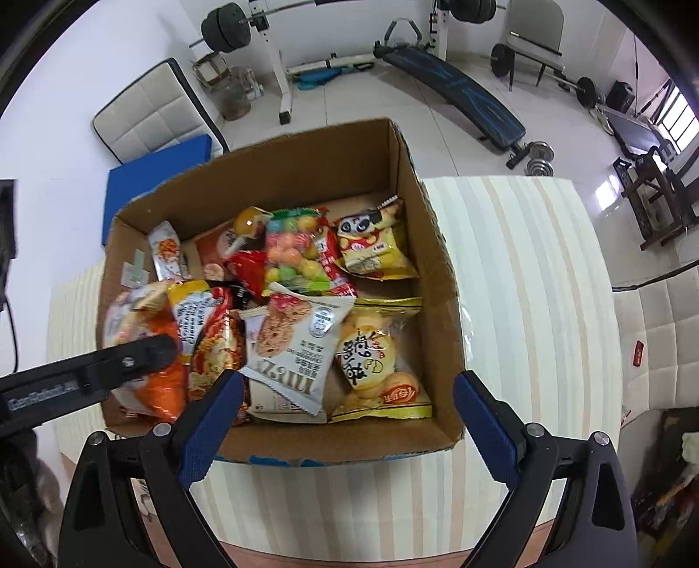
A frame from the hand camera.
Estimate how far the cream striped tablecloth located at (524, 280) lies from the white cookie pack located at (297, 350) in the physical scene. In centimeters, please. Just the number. 24.4
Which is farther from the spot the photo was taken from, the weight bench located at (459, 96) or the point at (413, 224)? weight bench located at (459, 96)
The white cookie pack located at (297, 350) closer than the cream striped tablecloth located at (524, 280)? yes
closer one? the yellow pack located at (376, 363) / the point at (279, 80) yellow pack located at (376, 363)
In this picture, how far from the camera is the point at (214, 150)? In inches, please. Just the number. 27.6
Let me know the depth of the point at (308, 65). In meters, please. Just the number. 1.207
